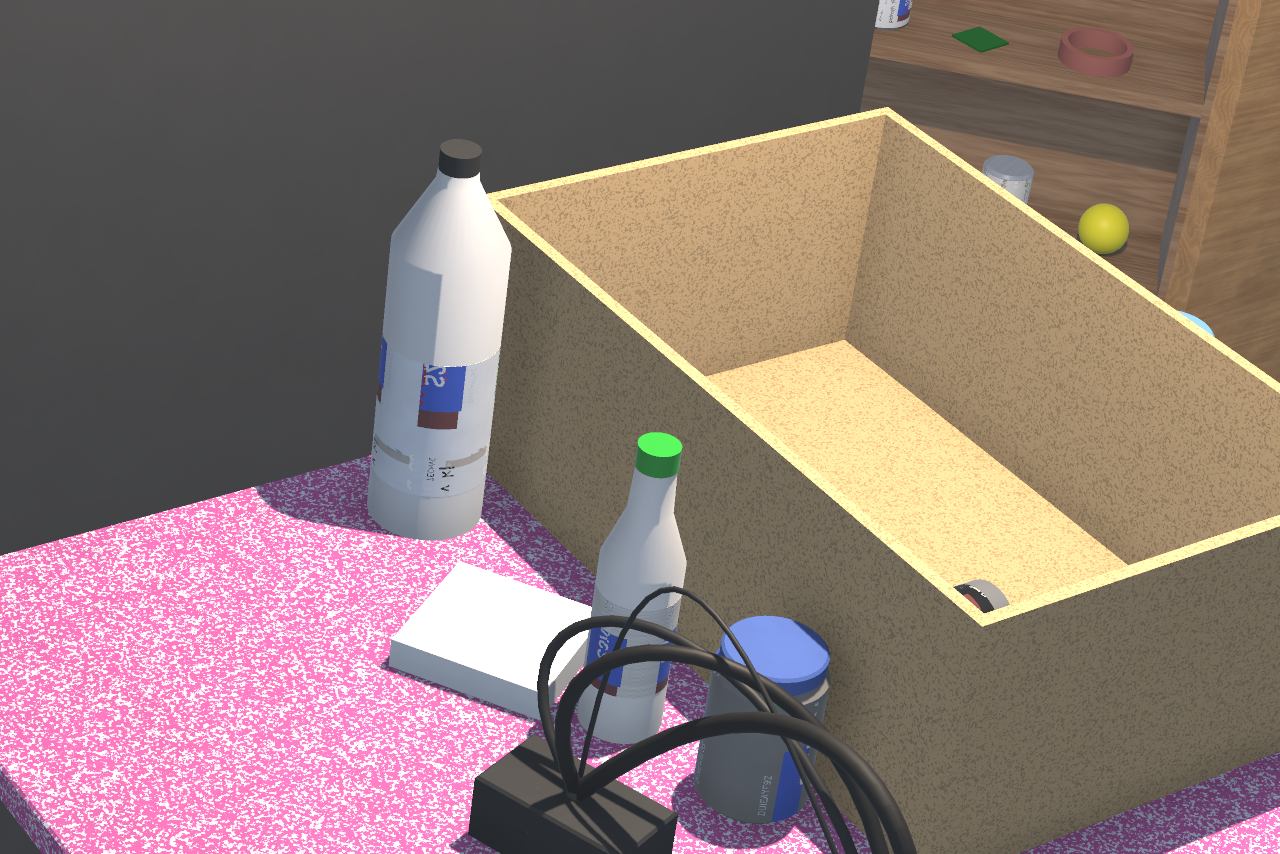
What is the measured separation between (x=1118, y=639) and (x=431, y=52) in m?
0.911

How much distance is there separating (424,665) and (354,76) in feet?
2.101

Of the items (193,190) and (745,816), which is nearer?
(745,816)

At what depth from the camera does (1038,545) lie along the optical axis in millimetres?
2462

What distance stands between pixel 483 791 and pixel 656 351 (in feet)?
1.153

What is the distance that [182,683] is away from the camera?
2.191 m

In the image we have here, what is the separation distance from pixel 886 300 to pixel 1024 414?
0.181 meters

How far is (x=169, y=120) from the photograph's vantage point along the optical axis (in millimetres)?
2563

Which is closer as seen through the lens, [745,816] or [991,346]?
[745,816]

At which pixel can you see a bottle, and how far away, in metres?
[439,355], 2.284 metres

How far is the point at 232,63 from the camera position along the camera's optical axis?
257.1 cm

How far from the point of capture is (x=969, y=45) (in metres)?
3.986

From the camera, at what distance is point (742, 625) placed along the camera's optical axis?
2.115 m

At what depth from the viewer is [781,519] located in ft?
7.019

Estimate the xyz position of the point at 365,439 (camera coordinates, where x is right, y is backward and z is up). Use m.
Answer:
(-0.252, -2.880, -0.011)

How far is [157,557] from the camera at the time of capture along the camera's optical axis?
7.587ft

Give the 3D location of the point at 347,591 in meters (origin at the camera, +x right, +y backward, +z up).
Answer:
(-0.215, -2.306, -0.121)

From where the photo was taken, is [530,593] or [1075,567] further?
[1075,567]
